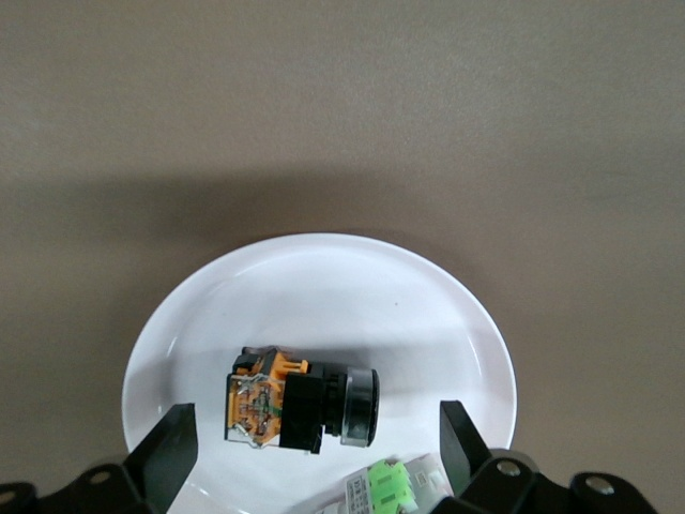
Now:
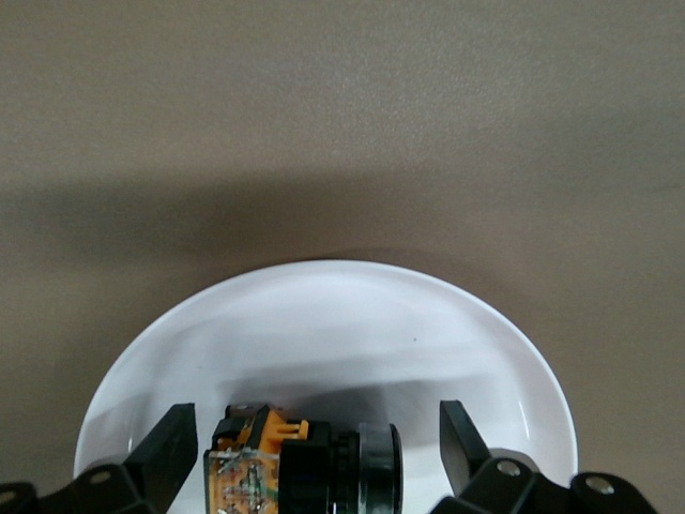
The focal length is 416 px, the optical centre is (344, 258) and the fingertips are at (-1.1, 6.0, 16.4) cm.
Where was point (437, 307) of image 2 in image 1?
[415, 279]
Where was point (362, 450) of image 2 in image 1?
[348, 385]
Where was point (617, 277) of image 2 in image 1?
[560, 266]
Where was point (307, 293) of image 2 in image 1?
[313, 261]
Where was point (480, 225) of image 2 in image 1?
[453, 216]
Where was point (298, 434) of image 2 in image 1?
[299, 369]
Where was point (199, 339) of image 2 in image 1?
[225, 292]
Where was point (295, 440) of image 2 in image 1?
[297, 373]
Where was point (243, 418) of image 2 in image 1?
[256, 355]
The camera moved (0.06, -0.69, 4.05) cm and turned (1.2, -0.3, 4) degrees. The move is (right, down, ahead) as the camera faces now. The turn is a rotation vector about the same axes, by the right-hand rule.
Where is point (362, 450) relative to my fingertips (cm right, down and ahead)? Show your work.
Match in image 1: (348, 385)
Lens distortion: small
Without the rotation = (348, 385) rotated by (-1.2, 0.3, -4) degrees = (359, 394)
Shift in y = 394 - 450 = -56 px
Pixels from centre = 394 - 258 = 136 px
Depth = (focal length * move down - pixels from centre * move ahead) / shift = (416 * (-0.69) - 136 * 4.05) / (-56) = (-287.04 - 550.8) / (-56) = -837.84 / (-56) = 15.0 cm
Right of the camera = (x - centre x) * depth / focal length = (362 - 344) * 15.0 / 416 = 0.6 cm
Down from the camera = (y - centre y) * depth / focal length = (450 - 258) * 15.0 / 416 = 6.9 cm
Offset = (right, down, depth) - fingertips = (0.6, 6.9, 15.0) - (-1.1, 6.0, 16.4) = (1.7, 0.9, -1.4) cm
Would the fingertips close on that exact spot? yes
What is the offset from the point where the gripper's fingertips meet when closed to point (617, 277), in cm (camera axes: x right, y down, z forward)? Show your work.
Match in image 1: (560, 266)
Lens distortion: small
Without the rotation = (560, 266) rotated by (-1.2, 0.3, -4) degrees = (563, 260)
Shift in x = 563 - 617 = -54 px
Pixels from centre = 563 - 344 = 219 px
Depth = (focal length * move right - pixels from centre * move ahead) / shift = (416 * 0.06 - 219 * 4.05) / (-54) = (24.96 - 886.95) / (-54) = -861.99 / (-54) = 16.0 cm
Right of the camera = (x - centre x) * depth / focal length = (617 - 344) * 16.0 / 416 = 10.5 cm
Down from the camera = (y - centre y) * depth / focal length = (277 - 258) * 16.0 / 416 = 0.7 cm
Offset = (right, down, depth) - fingertips = (10.5, 0.7, 16.0) - (-1.1, 6.0, 16.4) = (11.6, -5.3, -0.4) cm
Would the fingertips close on that exact spot? no
